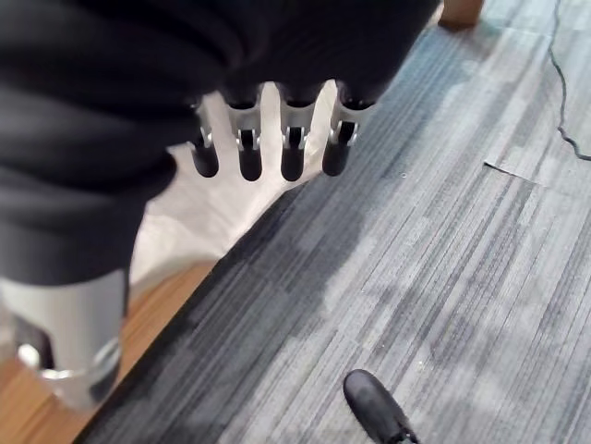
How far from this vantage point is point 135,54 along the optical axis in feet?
0.15

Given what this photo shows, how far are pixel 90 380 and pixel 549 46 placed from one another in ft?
3.85

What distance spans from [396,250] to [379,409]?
30.1 cm

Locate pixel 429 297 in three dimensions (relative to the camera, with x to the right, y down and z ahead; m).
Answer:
(0.272, 0.113, 0.560)

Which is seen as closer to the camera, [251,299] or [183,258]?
[183,258]

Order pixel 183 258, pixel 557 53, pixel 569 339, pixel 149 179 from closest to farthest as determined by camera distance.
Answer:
1. pixel 149 179
2. pixel 183 258
3. pixel 569 339
4. pixel 557 53

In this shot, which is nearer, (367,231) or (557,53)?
(367,231)

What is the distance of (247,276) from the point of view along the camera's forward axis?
2.199ft

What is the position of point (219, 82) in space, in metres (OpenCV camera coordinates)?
(-0.015, -0.035, 0.064)

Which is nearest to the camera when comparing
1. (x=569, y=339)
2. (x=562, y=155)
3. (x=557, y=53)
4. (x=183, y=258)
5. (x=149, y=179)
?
(x=149, y=179)

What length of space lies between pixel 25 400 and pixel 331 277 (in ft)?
1.63

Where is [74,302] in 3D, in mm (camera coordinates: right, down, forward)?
(-46, 14, 62)

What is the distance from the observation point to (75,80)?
0.04 metres

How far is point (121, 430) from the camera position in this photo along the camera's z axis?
587mm

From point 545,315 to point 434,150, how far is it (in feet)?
1.36

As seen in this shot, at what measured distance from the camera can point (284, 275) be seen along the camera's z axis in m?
0.65

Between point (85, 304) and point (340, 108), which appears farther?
point (340, 108)

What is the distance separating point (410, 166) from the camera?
0.70 meters

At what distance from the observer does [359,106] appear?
0.11 meters

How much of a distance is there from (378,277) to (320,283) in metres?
0.12

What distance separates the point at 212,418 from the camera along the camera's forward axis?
561 mm

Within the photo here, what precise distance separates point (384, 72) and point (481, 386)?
57.7 cm

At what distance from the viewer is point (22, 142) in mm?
46
